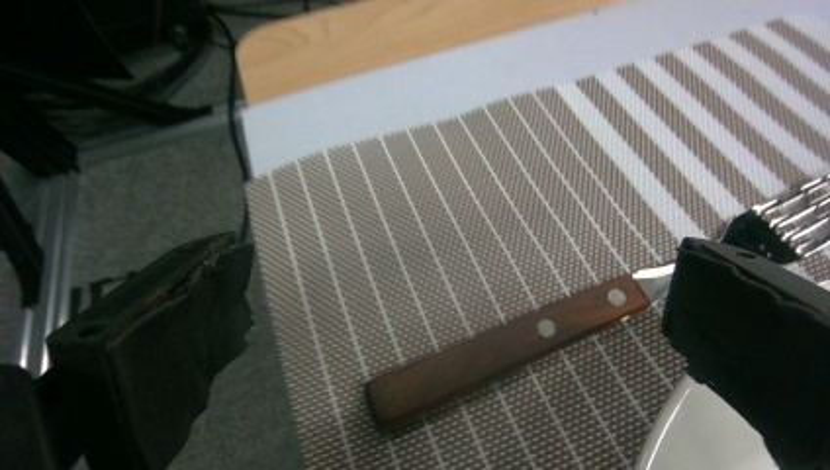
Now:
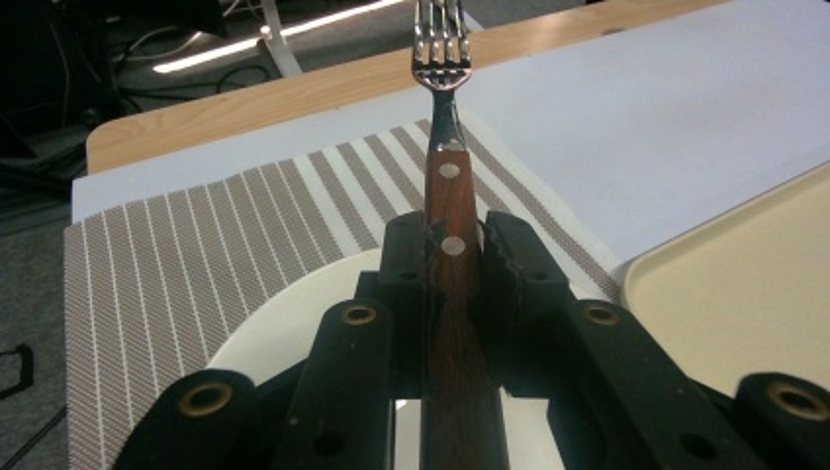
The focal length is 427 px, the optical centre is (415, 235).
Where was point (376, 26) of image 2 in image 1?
out of view
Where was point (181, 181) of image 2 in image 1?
[395, 116]
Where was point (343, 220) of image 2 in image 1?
[670, 194]
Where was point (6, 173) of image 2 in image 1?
[106, 95]
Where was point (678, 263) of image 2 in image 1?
out of view
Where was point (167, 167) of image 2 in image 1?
[369, 94]
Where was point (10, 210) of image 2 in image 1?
[111, 134]
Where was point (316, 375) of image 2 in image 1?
on the gripper
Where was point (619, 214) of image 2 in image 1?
out of view
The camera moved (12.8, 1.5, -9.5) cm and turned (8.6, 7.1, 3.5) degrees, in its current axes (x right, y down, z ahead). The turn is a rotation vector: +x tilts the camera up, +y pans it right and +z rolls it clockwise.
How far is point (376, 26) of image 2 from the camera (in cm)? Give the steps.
In image 1: out of view, so can't triangulate
Estimated depth ≈ 172.1 cm
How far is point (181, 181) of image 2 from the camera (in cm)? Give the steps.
In image 1: (395, 116)
Lens distortion: small
Corrected for the turn = (395, 116) rotated by (-8.6, -7.1, -3.5) degrees = (337, 185)
Parallax in x = 337 - 181 = 156 px
Pixels from centre = 337 - 415 = -78 px
Depth = (focal length × move right - pixels from centre × move ahead) / parallax = (427 × 12.8 - (-78) × (-9.5)) / 156 = (5465.6 - 741) / 156 = 4724.6 / 156 = 30.3 cm
